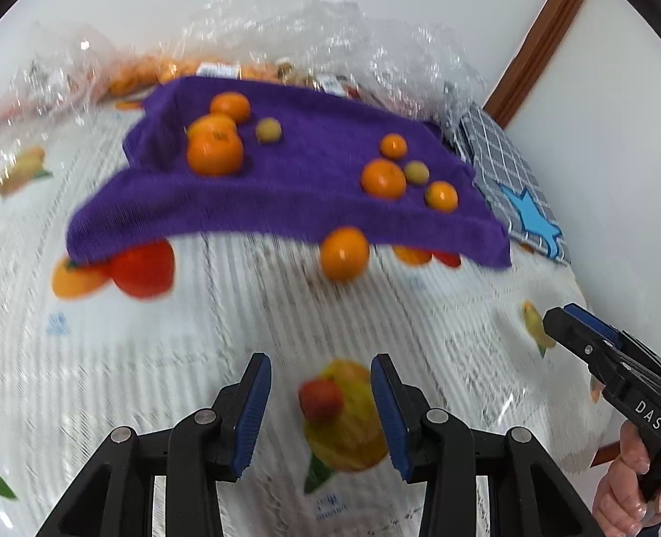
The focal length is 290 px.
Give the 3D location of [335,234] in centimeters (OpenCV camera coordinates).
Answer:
(0.3, -2.1, 18.4)

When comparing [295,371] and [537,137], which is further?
[537,137]

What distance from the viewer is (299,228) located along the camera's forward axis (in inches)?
7.57

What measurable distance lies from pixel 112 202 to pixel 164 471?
144 millimetres

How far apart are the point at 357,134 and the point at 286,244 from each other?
8.41 inches

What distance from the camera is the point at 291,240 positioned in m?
0.200

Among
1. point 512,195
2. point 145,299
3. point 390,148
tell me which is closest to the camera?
point 145,299

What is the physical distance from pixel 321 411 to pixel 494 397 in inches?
5.71

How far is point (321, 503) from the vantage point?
0.106 meters

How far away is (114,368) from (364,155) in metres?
0.298

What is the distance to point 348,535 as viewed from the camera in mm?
99

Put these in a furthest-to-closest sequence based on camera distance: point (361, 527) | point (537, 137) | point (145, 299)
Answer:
1. point (537, 137)
2. point (145, 299)
3. point (361, 527)

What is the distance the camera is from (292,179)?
23.5 cm

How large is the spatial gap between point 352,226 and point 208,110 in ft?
0.662

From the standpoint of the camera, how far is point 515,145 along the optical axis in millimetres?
580

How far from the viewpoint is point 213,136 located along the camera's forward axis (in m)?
0.181

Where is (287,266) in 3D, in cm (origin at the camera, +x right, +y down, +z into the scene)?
(-2.8, -0.1, 18.7)

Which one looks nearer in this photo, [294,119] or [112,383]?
[112,383]

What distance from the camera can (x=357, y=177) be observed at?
0.884ft

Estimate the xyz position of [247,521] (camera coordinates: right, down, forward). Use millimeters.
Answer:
(-37, 113, 90)

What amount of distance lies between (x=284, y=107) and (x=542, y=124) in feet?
2.027

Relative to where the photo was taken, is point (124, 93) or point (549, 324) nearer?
point (549, 324)

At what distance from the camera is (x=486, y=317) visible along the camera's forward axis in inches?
9.03
